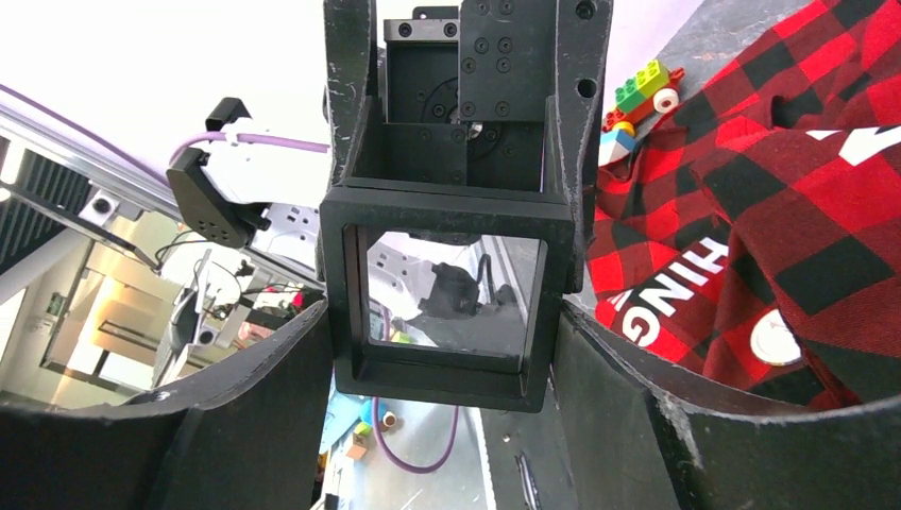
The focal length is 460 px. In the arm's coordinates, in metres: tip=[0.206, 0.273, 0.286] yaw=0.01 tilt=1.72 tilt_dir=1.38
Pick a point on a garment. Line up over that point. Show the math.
Garment: pixel (749, 209)
Where the gripper would land: (443, 308)
Gap right in the image ~ 0.081 m
Gap up in the image ~ 0.096 m
Image right, in the arm's axes = (cos(yaw), sin(yaw)) = (cos(0.01), sin(0.01)) = (1.000, 0.010)
Image up, in the arm's axes = (-sin(yaw), cos(yaw)) = (-0.010, 1.000)
Move = gap right * image right + gap up * image up = 0.081 * (1.000, 0.010) + 0.096 * (-0.010, 1.000) = (0.080, 0.097) m
Goal = tip + move = (0.206, 0.273) + (0.080, 0.097) = (0.286, 0.370) m
Distance to move = sqrt(0.080**2 + 0.097**2) = 0.126 m
Lined up to begin with (within 0.02 m)? 0.126 >= 0.02, so no
